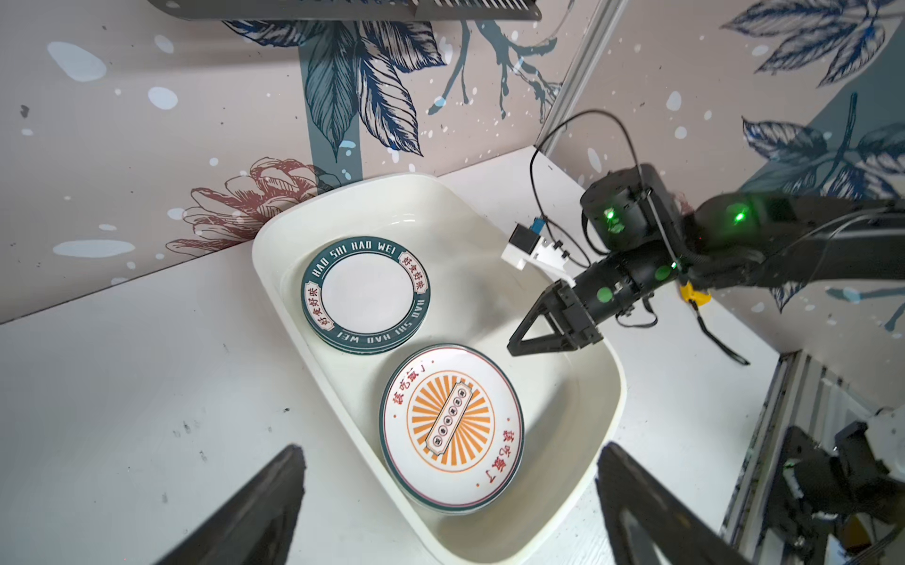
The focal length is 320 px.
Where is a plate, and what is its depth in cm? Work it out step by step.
Pixel: (366, 287)
Edge pixels: (301, 295), (430, 295)
Apparent span = 430 − 301 = 129 px
True span ≈ 17.8 cm
Distance = focal length × true span ÷ apparent span = 320 × 17.8 ÷ 129 = 44.2 cm
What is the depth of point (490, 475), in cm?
36.9
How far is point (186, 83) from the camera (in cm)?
34.5
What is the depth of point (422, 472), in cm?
35.8
